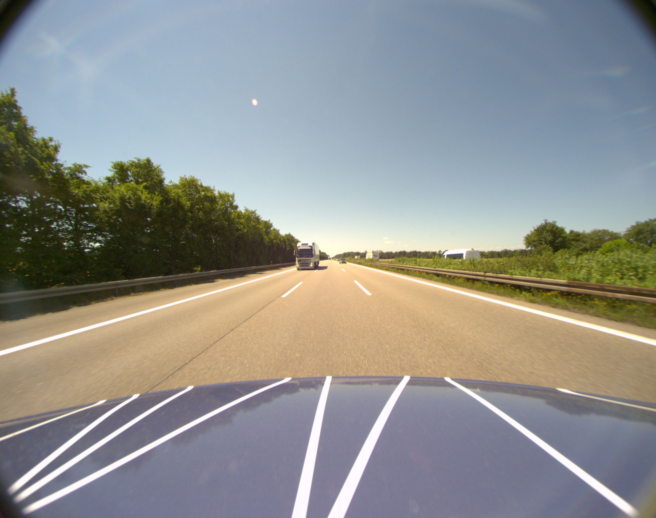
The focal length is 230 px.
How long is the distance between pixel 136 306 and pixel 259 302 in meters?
4.81

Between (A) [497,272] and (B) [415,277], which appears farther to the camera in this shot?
(B) [415,277]

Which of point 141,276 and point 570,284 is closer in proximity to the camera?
point 570,284

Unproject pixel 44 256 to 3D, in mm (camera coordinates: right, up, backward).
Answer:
(-12315, 240, -9947)

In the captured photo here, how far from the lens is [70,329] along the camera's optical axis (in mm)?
5999

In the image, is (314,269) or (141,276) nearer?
(141,276)

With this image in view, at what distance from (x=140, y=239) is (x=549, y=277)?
2063 cm

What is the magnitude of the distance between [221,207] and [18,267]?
18631 mm

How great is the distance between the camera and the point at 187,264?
20282 mm

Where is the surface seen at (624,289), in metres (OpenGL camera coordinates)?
(7.09, -0.67, -5.53)

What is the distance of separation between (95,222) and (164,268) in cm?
527

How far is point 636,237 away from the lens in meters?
76.5

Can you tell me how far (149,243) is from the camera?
51.1 ft

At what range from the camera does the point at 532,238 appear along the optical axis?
5143 centimetres

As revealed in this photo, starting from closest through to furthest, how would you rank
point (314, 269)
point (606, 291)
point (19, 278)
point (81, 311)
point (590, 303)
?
point (606, 291) < point (590, 303) < point (81, 311) < point (19, 278) < point (314, 269)

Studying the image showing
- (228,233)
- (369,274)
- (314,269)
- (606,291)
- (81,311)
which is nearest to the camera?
(606,291)

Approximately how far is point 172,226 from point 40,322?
499 inches

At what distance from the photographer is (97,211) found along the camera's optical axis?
12590 millimetres

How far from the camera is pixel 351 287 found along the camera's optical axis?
12.9m

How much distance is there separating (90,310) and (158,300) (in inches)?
82.7

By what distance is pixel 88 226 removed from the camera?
40.2 ft

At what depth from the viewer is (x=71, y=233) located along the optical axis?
11918mm

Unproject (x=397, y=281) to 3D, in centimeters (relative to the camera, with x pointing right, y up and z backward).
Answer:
(436, -130, -1478)
